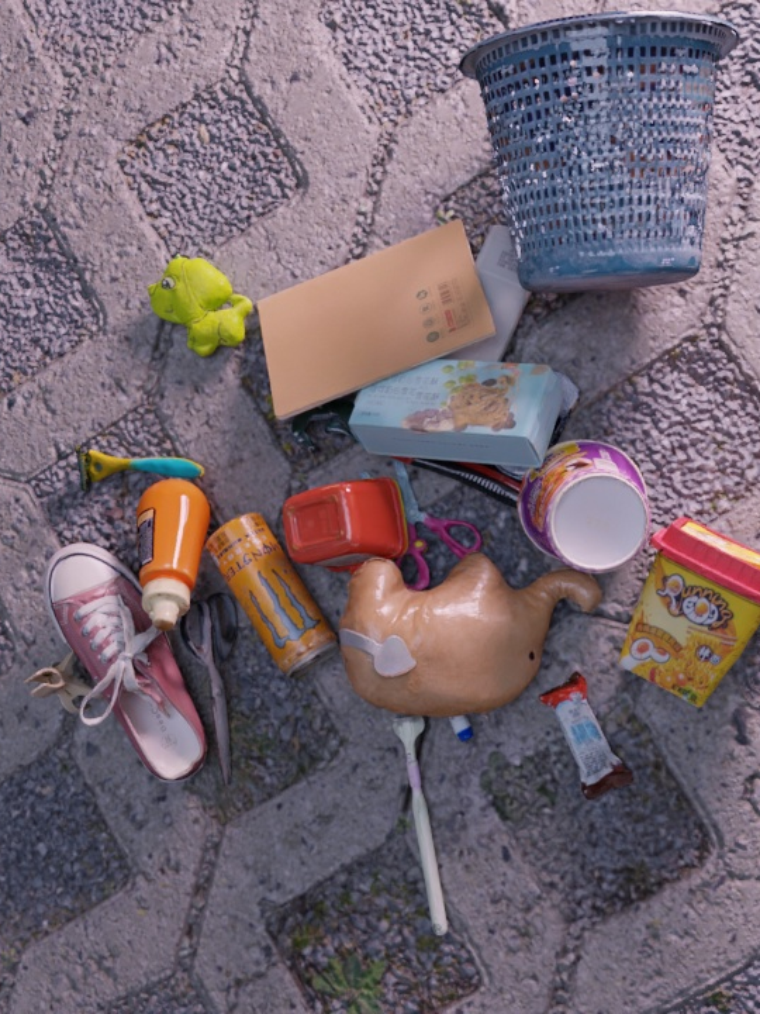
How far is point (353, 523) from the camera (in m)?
1.086
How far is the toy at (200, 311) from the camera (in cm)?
121.5
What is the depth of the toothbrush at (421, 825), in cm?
112.8
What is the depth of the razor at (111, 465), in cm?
121.3
